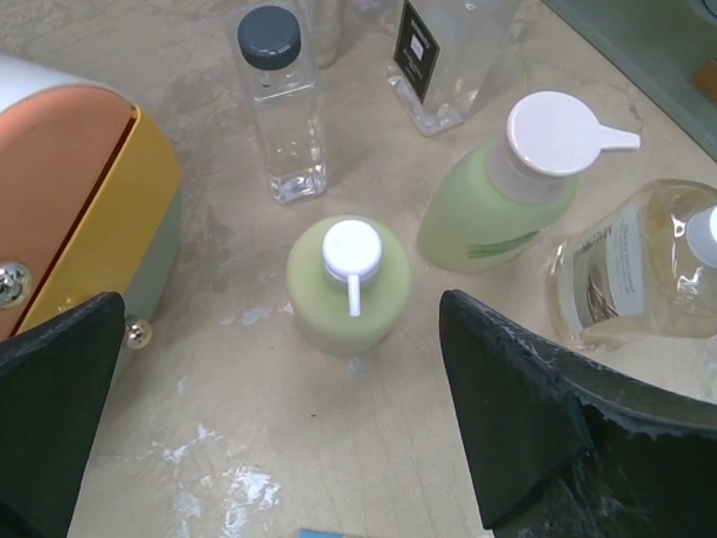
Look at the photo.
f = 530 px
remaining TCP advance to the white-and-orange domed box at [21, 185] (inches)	3.2
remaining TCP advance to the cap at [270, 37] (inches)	7.5
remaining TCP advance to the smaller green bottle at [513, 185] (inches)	4.9
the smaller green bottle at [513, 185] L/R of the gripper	right
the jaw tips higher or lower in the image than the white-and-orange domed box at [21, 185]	lower
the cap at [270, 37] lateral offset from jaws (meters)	left 0.012
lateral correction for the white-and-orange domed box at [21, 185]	left
